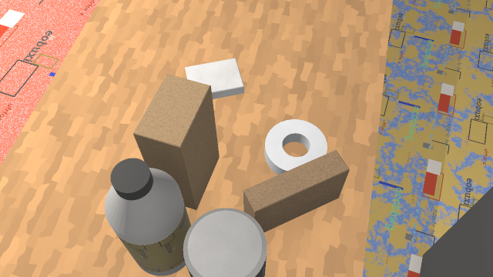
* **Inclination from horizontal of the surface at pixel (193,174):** 90 deg
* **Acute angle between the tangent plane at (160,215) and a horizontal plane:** 58 deg
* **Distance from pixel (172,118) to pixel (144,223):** 95 millimeters
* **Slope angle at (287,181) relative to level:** 0 deg
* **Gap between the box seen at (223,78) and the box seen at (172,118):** 65 millimeters
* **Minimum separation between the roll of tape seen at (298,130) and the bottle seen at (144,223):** 114 millimeters
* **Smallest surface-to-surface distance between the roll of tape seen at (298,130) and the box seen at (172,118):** 53 millimeters
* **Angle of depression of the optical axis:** 58 deg
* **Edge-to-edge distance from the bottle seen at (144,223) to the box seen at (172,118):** 15 millimeters
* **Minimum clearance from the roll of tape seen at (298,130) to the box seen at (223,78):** 72 millimeters
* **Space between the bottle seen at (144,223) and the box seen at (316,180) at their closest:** 57 millimeters
